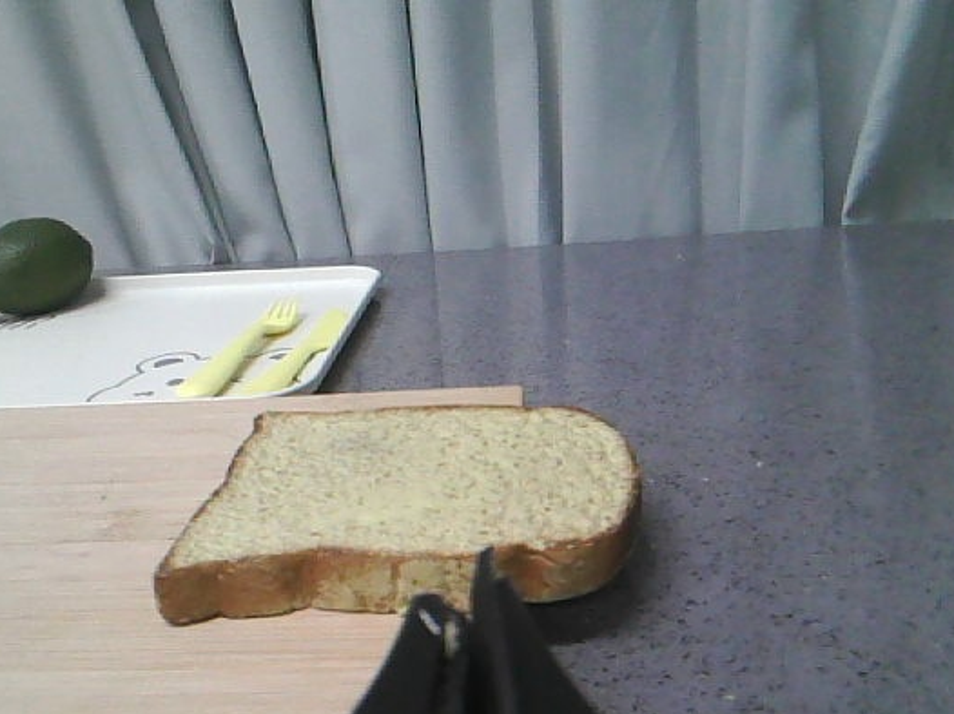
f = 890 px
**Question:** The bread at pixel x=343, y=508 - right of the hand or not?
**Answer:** nope

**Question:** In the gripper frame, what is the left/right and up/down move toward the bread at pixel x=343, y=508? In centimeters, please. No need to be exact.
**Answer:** left 4 cm and down 5 cm

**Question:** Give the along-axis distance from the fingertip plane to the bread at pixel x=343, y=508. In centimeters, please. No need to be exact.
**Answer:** about 15 cm

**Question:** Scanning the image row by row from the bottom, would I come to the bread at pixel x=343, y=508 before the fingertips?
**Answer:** nope

